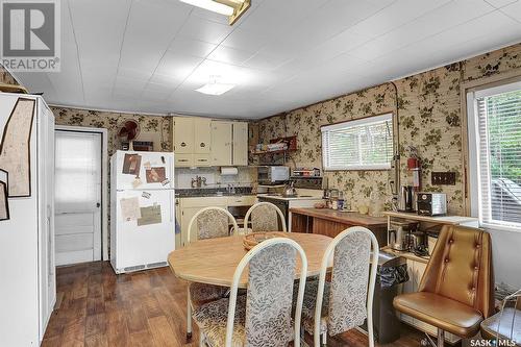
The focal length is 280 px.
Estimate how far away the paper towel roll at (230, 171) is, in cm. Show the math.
Edge pixels: (220, 171), (238, 171)
Actual span ≈ 33.7 cm
Span in the image = 238 - 220 = 18 px
Distance from the camera = focal length * actual span / span in the image = 280 * 33.7 / 18 = 524.2 cm
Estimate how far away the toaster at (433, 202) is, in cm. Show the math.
Edge pixels: (416, 204), (447, 204)
Actual span ≈ 27.3 cm
Span in the image = 447 - 416 = 31 px
Distance from the camera = focal length * actual span / span in the image = 280 * 27.3 / 31 = 246.6 cm
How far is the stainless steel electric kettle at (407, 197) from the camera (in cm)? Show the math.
Edge pixels: (406, 185), (407, 212)
Actual span ≈ 26.6 cm
Span in the image = sqrt((407 - 406)^2 + (212 - 185)^2) = 27 px
Distance from the camera = focal length * actual span / span in the image = 280 * 26.6 / 27 = 275.9 cm
